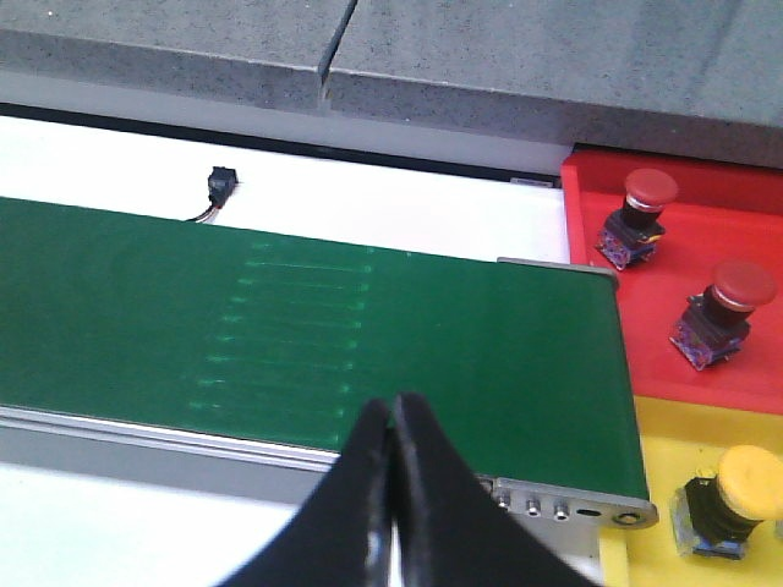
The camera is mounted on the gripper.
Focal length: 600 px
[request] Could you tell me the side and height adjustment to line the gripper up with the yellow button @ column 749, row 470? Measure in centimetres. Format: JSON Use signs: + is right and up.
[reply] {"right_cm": 17.4, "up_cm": -12.3}
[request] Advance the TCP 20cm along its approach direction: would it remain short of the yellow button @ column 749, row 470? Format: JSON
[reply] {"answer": false}
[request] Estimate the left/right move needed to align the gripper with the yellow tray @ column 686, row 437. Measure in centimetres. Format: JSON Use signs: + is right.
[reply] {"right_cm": 18.6}
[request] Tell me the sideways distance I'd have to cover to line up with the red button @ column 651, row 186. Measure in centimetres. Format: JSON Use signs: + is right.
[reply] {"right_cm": 18.7}
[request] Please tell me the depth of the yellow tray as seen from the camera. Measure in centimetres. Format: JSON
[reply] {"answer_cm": 38.8}
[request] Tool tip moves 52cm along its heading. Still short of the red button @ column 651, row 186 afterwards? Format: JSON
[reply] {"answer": false}
